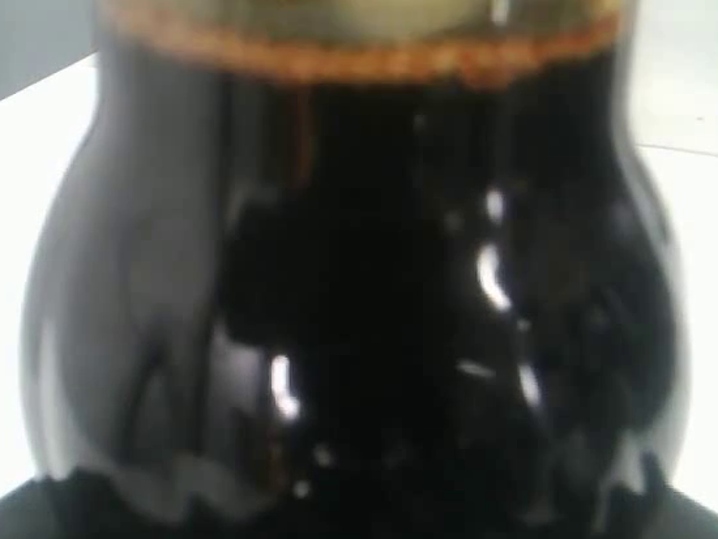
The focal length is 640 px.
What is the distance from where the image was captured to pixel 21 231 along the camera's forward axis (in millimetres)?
312

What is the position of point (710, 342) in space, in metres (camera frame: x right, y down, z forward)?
(0.146, 0.030, 0.275)

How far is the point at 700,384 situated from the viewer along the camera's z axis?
0.26m

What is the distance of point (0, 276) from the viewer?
0.29 m

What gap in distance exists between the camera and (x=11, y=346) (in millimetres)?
255

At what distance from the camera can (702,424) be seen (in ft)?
0.79

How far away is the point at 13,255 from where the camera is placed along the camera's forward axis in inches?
11.72

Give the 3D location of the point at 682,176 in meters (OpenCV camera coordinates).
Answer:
(0.186, -0.054, 0.380)

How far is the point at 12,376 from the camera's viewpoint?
24.3 centimetres

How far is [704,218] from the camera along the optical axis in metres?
0.34

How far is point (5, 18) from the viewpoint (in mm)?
707
